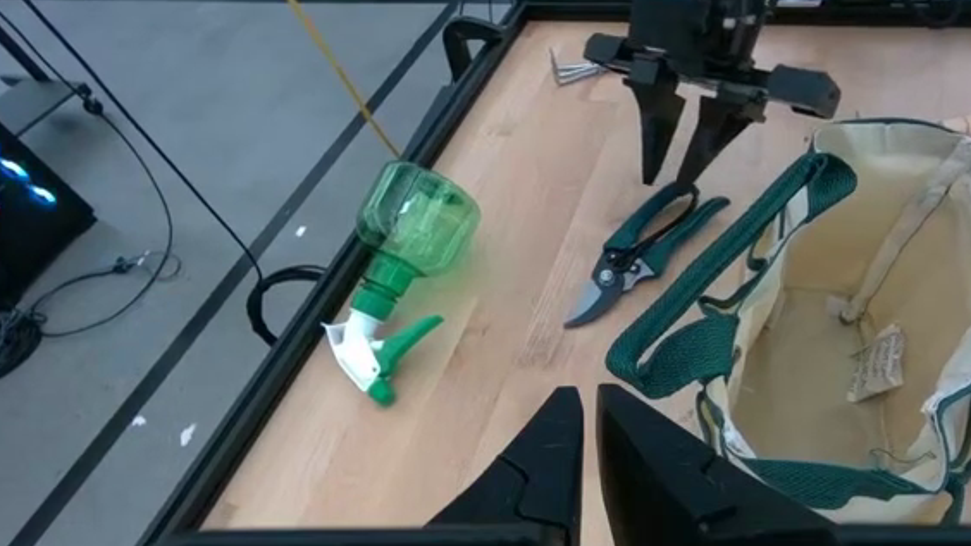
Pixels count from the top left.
**Sideways direction to move the gripper away from the bag at <847, 359>? Format: JSON**
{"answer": "left"}

**Judging by the image, which way, down or up, should the bag at <847, 359> go to reach the green spray bottle? Format: JSON**
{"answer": "up"}

**Is the green spray bottle to the left or right of the bag at <847, 359> in the image? Format: JSON**
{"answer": "left"}

**i'm wondering: would 10 centimeters forward take the fingertips past the bag at <847, 359>? Format: JSON**
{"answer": false}

